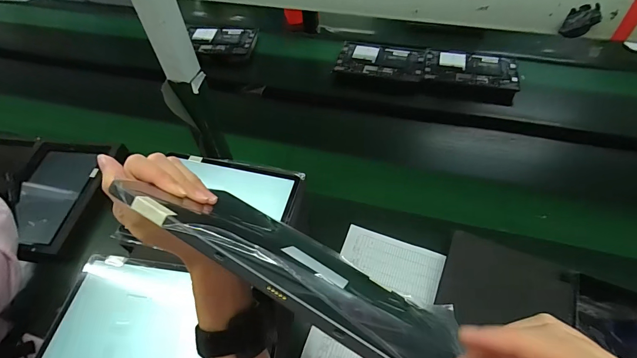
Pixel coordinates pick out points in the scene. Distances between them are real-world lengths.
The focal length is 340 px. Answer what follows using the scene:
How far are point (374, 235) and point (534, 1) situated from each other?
46.5 cm

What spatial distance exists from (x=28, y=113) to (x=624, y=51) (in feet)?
8.555

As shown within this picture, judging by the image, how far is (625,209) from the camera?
0.919 metres

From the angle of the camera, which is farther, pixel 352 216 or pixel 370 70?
pixel 370 70

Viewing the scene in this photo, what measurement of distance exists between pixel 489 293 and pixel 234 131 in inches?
36.78

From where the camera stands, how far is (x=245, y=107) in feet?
3.926

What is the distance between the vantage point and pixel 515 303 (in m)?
0.562

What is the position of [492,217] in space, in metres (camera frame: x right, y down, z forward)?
(0.494, 0.109, 0.974)

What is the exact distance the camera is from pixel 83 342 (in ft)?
1.467

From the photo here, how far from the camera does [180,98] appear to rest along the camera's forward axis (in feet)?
1.867

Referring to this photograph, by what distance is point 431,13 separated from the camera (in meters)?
0.407

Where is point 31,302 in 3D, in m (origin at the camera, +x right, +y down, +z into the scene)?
(-0.602, 0.260, 0.719)

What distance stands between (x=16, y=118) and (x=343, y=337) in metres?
2.206

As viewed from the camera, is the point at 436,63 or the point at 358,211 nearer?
the point at 358,211

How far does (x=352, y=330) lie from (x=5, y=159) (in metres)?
1.022

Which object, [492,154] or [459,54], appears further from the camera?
[459,54]

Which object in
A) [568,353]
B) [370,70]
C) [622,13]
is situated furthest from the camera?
[370,70]

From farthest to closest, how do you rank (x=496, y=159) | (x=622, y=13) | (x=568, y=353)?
(x=496, y=159) > (x=622, y=13) > (x=568, y=353)

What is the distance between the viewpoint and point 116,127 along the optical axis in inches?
76.60

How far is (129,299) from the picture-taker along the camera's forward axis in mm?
475

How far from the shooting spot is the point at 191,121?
595mm

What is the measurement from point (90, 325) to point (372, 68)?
931 mm

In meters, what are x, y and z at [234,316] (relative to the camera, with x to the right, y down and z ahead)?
(-0.067, 0.109, 0.272)
